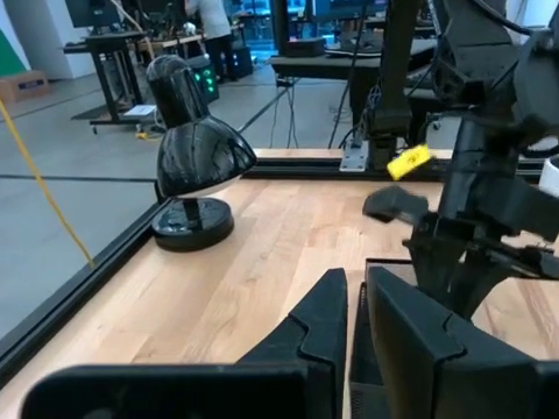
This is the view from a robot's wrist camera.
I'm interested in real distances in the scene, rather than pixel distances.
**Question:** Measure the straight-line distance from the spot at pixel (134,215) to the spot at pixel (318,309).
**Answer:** Roughly 275.4 cm.

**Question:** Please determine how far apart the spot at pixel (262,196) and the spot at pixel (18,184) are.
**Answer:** About 345.7 cm apart.

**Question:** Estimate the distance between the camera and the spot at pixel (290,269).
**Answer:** The depth is 51.6 cm.

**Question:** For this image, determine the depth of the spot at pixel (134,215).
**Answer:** Its depth is about 265.2 cm.

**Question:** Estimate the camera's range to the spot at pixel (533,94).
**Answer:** Estimated at 24.3 cm.

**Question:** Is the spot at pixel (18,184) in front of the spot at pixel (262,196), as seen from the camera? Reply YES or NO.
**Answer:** NO

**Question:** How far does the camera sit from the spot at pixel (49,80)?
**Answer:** 642.9 cm, roughly.

